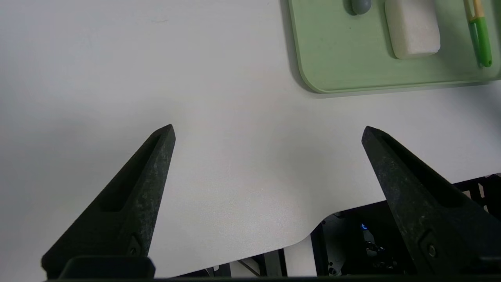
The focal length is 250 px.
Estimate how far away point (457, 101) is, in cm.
37.1
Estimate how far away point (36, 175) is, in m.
0.222
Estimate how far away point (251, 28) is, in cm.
29.1
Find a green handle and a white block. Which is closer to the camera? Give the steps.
Green handle: pixel (484, 44), depth ≈ 38.2 cm
White block: pixel (411, 15), depth ≈ 32.2 cm
Depths: 32.2 < 38.2
Closer to the camera: white block
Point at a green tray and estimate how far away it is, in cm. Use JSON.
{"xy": [348, 62], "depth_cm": 32.1}
